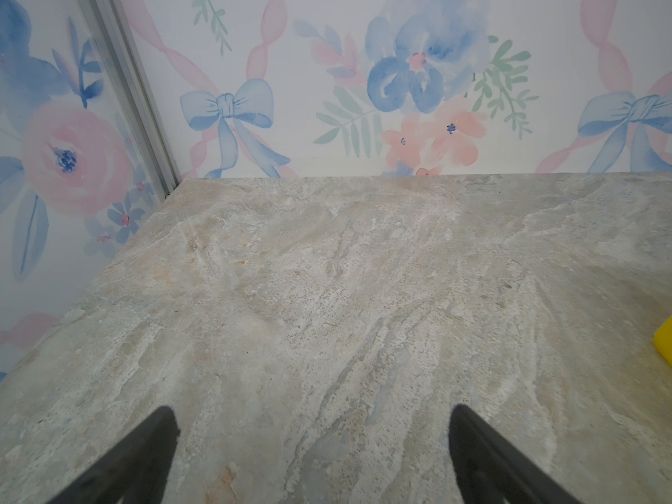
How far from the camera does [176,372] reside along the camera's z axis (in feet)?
0.67

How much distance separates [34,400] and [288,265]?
0.719ft

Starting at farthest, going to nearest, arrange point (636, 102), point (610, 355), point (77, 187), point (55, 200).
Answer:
point (636, 102) > point (77, 187) > point (55, 200) > point (610, 355)

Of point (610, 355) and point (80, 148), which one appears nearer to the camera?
point (610, 355)

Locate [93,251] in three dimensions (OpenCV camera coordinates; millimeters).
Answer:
(-315, -1, 342)

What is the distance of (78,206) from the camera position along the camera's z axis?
320 millimetres

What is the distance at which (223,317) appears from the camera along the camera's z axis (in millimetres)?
244

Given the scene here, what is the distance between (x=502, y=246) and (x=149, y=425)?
33.7 cm

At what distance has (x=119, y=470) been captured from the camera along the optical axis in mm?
62

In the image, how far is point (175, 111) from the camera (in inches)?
16.39

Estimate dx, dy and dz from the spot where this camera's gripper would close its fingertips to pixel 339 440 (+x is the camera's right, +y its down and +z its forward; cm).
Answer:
(1.0, 5.7, 8.1)

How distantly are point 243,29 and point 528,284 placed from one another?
1.421ft

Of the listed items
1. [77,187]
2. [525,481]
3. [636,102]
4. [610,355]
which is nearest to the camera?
[525,481]

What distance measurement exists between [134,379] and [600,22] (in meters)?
0.60

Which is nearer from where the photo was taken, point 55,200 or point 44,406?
point 44,406

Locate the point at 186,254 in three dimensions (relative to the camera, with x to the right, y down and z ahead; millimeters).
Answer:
(-172, 3, 309)

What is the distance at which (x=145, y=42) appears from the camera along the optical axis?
36.9cm

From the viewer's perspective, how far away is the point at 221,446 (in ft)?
0.55

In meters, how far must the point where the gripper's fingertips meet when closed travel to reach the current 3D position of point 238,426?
0.12

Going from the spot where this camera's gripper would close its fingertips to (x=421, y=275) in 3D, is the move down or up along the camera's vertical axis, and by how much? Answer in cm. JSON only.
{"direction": "up", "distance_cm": 3.0}

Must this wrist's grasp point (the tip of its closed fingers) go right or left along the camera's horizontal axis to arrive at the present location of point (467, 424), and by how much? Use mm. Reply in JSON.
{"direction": "right", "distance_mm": 47}

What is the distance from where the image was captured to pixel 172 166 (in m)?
0.46

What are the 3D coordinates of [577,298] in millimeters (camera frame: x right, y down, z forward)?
(209, 38, 263)

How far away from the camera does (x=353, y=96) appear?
1.337ft

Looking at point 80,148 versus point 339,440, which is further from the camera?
point 80,148

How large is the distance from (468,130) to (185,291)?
0.43 meters

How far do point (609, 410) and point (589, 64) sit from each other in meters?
0.40
